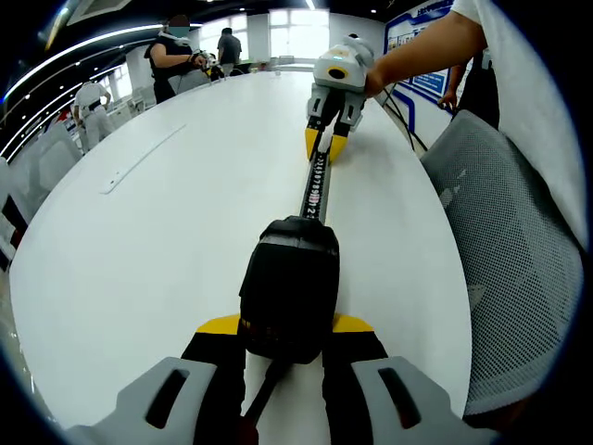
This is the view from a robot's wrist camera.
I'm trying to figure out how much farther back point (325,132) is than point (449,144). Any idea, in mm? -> 132 mm.
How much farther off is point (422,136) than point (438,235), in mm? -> 1785 mm.
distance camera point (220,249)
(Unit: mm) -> 191 mm.
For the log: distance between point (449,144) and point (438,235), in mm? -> 192 mm.
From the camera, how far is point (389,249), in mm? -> 192 mm.
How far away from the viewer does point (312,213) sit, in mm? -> 215 mm.
